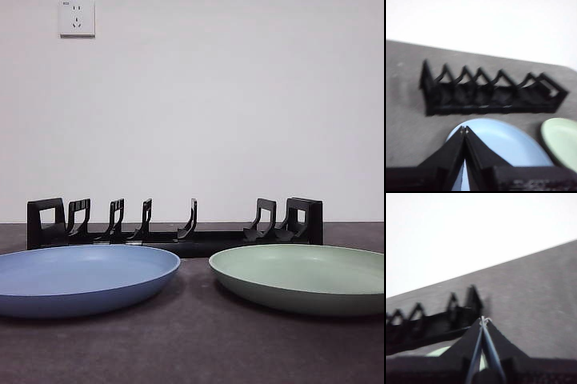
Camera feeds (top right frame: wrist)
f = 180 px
fingertip closer (the green plate seen at (566, 143) or the rack seen at (491, 95)) - The rack.
the blue plate seen at (505, 143) distance (gripper tips) - 272 millimetres.
